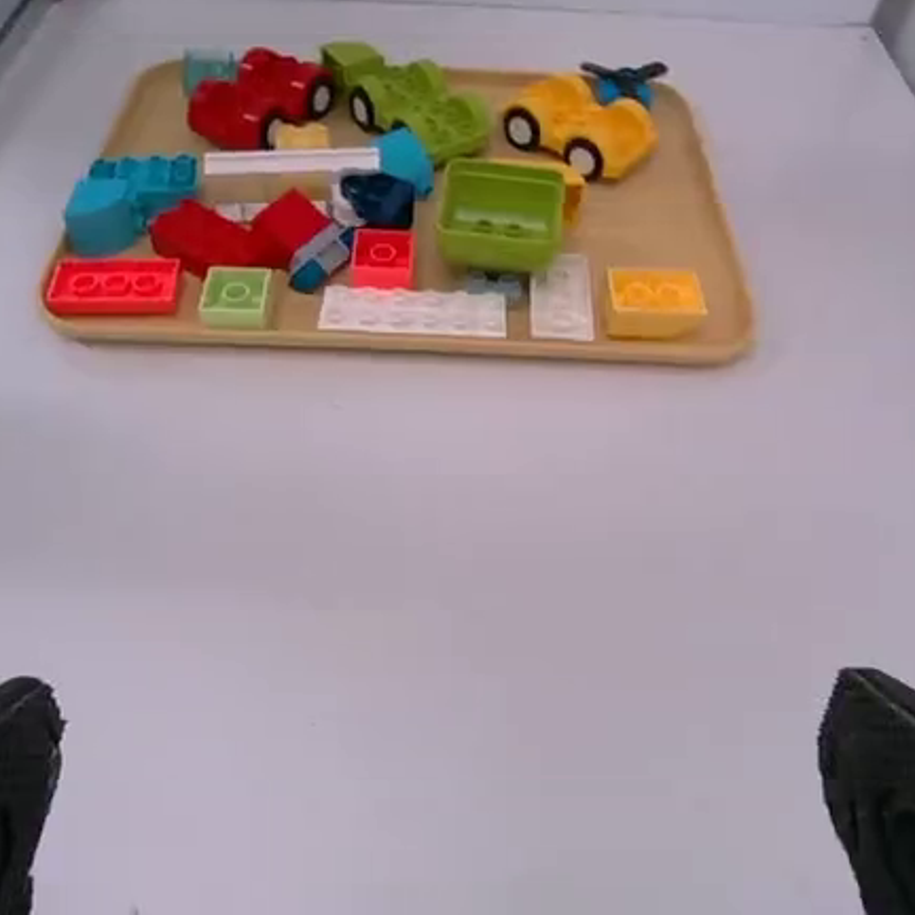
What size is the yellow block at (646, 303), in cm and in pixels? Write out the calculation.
Actual size ≈ 5.2 cm
Edges: (606, 303), (704, 303)
Apparent size = 704 − 606 = 98 px
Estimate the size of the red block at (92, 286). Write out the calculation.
Actual size ≈ 6.6 cm
Edges: (47, 286), (176, 286)
Apparent size = 176 − 47 = 129 px
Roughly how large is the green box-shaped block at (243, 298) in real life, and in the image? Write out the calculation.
Actual size ≈ 3.4 cm
Edges: (202, 296), (270, 300)
Apparent size = √((270 − 202)² + (300 − 296)²) = 68 px
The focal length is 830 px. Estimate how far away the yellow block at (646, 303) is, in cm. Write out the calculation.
Distance = focal length × actual size / apparent size = 830 × 5.2 / 98 = 44.0 cm
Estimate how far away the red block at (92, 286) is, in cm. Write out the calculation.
Distance = focal length × actual size / apparent size = 830 × 6.6 / 129 = 42.5 cm
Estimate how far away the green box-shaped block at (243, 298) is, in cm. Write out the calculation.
Distance = focal length × actual size / apparent size = 830 × 3.4 / 68 = 41.5 cm
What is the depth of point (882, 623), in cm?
34.6
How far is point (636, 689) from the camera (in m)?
0.325
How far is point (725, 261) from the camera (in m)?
0.482
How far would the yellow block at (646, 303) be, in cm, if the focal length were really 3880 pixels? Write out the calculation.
Distance = focal length × actual size / apparent size = 3880 × 5.2 / 98 = 205.9 cm
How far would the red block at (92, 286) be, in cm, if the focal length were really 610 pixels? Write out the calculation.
Distance = focal length × actual size / apparent size = 610 × 6.6 / 129 = 31.2 cm
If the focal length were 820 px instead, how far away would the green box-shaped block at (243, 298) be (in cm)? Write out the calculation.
Distance = focal length × actual size / apparent size = 820 × 3.4 / 68 = 41.0 cm
